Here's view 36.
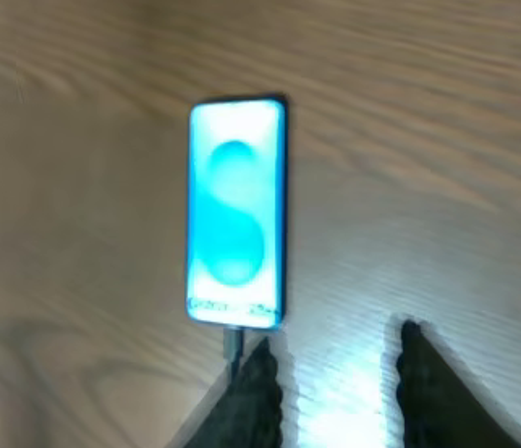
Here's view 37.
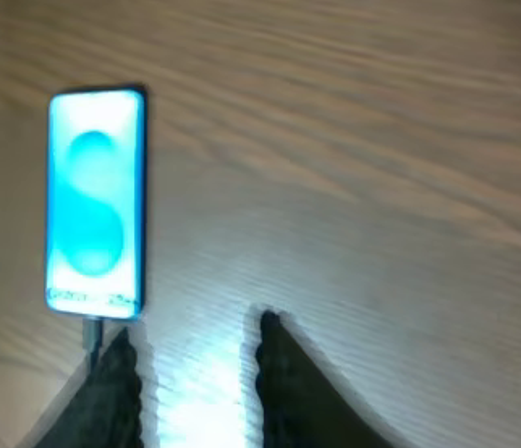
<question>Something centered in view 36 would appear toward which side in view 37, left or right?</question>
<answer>left</answer>
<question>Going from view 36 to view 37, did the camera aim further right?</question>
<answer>yes</answer>
